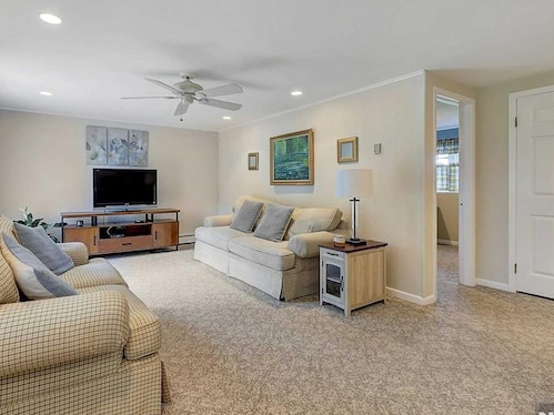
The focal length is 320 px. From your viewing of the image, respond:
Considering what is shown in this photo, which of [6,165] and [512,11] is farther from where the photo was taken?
[6,165]

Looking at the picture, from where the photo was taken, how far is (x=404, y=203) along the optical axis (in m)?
3.42

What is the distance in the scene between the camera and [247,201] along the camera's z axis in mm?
4907

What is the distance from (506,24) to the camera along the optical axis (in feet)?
7.65

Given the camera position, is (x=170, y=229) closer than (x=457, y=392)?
No

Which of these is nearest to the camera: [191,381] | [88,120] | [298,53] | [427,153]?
[191,381]

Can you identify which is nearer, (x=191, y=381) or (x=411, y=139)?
(x=191, y=381)

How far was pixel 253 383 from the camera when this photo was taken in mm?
1932

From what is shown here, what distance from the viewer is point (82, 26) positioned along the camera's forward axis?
215cm

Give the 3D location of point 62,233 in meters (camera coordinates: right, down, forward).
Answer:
(-3.15, 0.38, 4.52)

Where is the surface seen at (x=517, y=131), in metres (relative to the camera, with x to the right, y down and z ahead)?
(2.52, -0.81, 3.61)

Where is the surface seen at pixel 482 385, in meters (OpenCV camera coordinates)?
(1.17, 1.02, 2.00)

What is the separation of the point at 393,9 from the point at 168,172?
4.86 m

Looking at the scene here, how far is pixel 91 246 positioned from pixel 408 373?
14.8ft

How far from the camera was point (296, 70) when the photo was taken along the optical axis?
312cm

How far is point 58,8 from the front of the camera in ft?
6.31

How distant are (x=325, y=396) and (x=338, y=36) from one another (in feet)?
7.87

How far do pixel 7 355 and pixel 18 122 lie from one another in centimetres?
481

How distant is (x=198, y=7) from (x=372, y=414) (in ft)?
8.26

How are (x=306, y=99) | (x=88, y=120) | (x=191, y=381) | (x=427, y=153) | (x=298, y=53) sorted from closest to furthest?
(x=191, y=381)
(x=298, y=53)
(x=427, y=153)
(x=306, y=99)
(x=88, y=120)

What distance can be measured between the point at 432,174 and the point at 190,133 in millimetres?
4479

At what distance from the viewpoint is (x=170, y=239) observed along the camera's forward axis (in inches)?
217

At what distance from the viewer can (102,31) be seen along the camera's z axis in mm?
2238
